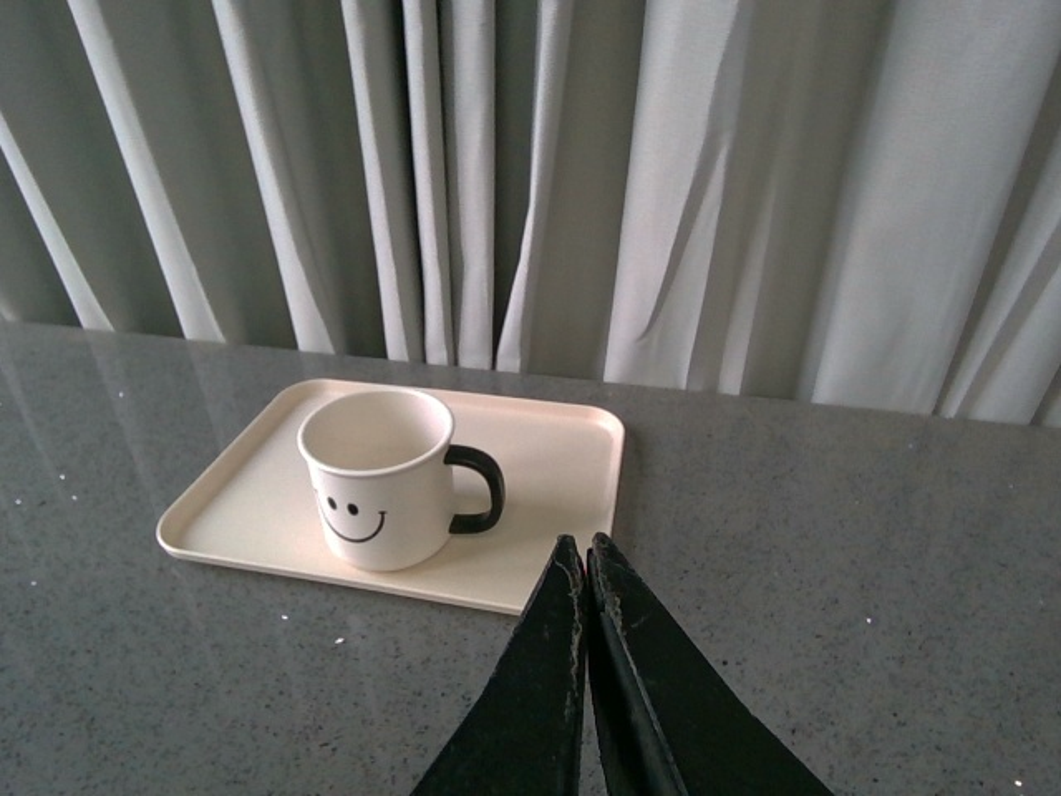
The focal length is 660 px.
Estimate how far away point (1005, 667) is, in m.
0.366
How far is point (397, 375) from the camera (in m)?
0.645
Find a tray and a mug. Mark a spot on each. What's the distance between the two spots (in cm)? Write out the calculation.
Tray: at (244, 514), depth ≈ 47.1 cm
Mug: at (377, 448), depth ≈ 46.5 cm
Gap in the image plane ≈ 10.8 cm
Depth gap = 47.1 - 46.5 = 0.6 cm
Straight-line distance = √(gap in the image plane² + depth gap²) = √(10.8² + 0.6²) = 10.8 cm
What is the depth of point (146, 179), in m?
0.599
